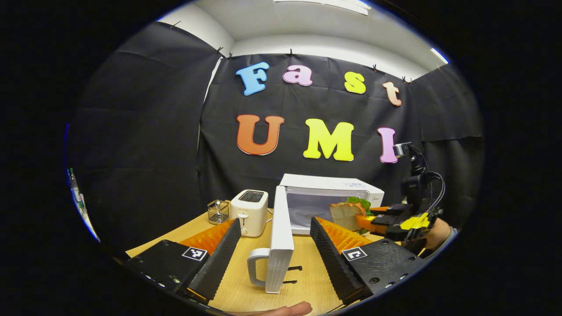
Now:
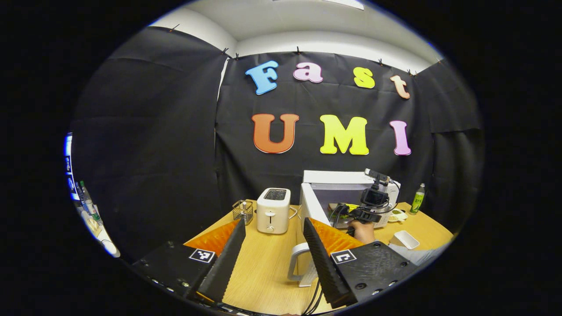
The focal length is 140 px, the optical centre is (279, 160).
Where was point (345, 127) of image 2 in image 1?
[330, 132]
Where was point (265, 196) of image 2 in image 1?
[240, 198]
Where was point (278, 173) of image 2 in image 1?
[258, 175]
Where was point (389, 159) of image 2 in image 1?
[374, 167]
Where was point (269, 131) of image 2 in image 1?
[253, 133]
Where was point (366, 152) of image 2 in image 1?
[350, 158]
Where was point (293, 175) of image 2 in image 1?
[273, 178]
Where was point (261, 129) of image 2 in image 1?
[245, 130]
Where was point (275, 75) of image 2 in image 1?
[265, 77]
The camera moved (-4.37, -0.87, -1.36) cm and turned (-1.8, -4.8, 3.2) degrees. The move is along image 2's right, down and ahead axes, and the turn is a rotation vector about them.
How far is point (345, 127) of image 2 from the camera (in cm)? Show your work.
Same point in image 1: (330, 132)
Lens distortion: too large to triangulate
Estimated depth ≈ 83.6 cm
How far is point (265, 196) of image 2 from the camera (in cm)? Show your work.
Same point in image 1: (240, 198)
Lens distortion: too large to triangulate
Estimated depth ≈ 55.0 cm
